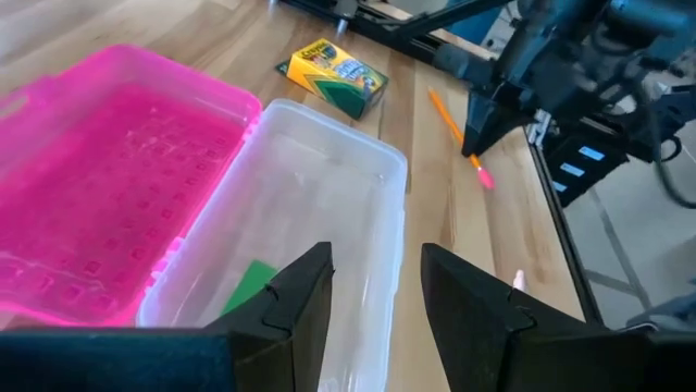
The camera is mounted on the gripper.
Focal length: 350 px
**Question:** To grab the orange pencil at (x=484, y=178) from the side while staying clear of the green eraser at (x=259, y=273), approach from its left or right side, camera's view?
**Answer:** right

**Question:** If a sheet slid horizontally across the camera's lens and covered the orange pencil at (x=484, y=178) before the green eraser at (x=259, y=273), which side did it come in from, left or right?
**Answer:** right

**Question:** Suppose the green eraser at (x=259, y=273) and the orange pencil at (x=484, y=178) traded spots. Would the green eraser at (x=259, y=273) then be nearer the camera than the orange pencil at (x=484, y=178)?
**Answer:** no

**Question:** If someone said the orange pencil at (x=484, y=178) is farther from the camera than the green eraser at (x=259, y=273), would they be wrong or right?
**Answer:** right

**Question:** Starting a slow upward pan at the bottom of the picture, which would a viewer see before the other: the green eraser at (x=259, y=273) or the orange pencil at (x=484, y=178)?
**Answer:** the green eraser

